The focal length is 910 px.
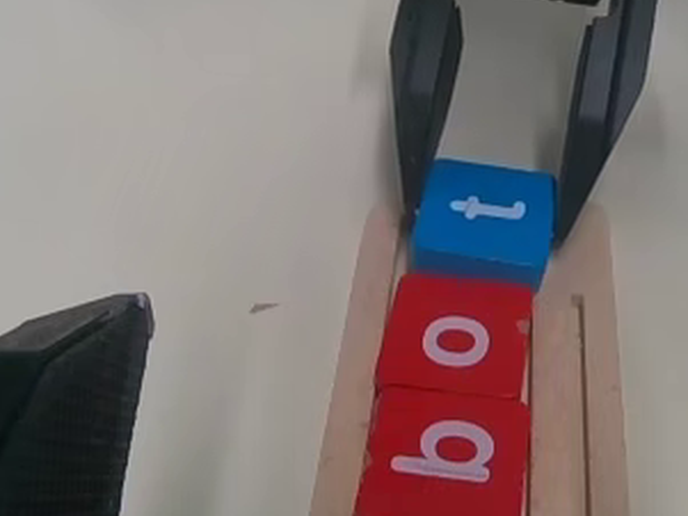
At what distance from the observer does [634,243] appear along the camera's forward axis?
219 mm

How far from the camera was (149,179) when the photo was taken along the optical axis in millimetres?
256

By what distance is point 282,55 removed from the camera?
0.29 metres

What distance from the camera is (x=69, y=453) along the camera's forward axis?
0.266 feet

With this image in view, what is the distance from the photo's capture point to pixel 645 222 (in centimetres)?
22.4

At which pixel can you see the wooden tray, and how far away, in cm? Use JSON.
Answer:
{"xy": [584, 466], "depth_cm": 17.6}

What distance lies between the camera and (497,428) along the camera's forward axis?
17.6 cm

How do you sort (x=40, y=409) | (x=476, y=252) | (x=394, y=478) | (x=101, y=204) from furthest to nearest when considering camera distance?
(x=101, y=204) → (x=476, y=252) → (x=394, y=478) → (x=40, y=409)

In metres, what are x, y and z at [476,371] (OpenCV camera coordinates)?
(0.028, 0.024, 0.186)

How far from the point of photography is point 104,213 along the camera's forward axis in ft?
0.81

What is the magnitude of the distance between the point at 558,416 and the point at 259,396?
0.214ft

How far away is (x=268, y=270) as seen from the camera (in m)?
0.23

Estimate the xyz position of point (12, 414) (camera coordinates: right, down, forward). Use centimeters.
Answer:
(-2.6, 1.2, 7.2)

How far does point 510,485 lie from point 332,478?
3.6 centimetres

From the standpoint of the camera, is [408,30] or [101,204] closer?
[408,30]

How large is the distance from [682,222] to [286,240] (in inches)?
3.94

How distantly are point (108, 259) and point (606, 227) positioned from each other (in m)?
0.13
